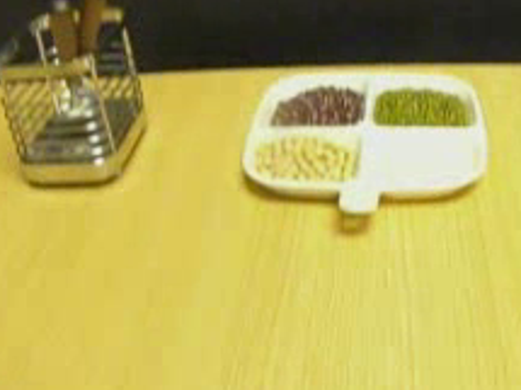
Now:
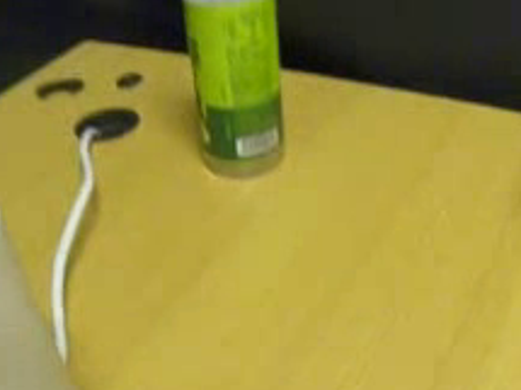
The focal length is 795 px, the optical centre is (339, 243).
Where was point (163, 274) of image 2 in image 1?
out of view
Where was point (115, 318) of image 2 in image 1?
out of view
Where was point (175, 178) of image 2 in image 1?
out of view
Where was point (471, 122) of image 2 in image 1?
out of view
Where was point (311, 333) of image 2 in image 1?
out of view
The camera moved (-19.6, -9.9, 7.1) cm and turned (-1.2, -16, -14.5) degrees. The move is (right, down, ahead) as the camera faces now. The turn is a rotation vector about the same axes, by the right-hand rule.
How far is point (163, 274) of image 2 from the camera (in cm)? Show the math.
Match in image 1: out of view, so can't triangulate
Estimated depth ~ 48.8 cm
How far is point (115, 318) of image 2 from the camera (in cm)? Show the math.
Match in image 1: out of view, so can't triangulate
Estimated depth ~ 45.2 cm
